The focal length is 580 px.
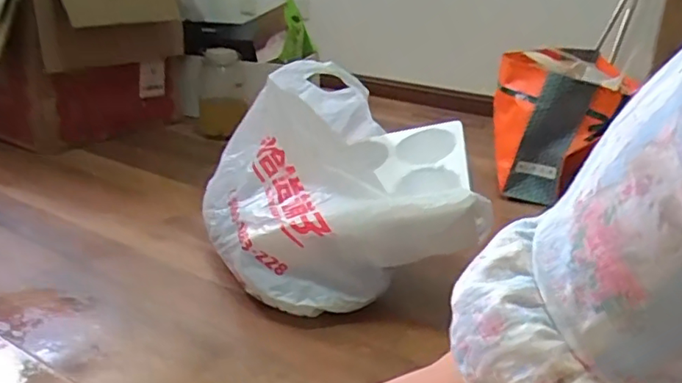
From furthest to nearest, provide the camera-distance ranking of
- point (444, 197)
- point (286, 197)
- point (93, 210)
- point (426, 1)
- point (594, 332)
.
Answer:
point (93, 210) > point (286, 197) > point (444, 197) > point (426, 1) > point (594, 332)

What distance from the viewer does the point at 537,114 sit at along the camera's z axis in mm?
1364

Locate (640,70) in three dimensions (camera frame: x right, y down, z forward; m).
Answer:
(0.726, -0.295, 1.405)

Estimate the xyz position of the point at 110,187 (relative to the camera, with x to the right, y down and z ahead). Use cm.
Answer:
(-52.8, -0.9, 132.8)

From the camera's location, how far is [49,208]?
48.24 inches

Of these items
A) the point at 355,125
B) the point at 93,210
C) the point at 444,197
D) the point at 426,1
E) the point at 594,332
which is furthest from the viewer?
the point at 93,210

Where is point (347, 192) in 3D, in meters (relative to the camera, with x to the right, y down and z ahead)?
(0.010, 0.002, 0.895)

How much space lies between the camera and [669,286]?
0.555 ft

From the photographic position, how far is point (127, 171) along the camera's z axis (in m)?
1.43

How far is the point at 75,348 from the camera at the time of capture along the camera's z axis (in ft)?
2.69

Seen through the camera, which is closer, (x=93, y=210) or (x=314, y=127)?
(x=314, y=127)

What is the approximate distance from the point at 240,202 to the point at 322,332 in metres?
0.27

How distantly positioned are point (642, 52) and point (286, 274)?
42.73 inches

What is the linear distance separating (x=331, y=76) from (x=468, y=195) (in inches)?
12.07

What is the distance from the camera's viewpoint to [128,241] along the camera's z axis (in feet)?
3.61

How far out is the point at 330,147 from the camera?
104.8 centimetres

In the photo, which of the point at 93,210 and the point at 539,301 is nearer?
the point at 539,301

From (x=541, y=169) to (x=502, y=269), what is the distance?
1.26m

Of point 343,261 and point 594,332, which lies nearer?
point 594,332

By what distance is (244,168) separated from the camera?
1069 mm

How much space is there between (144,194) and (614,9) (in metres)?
1.46

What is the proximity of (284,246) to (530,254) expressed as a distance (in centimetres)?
71.8

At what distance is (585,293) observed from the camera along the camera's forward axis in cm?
19.6
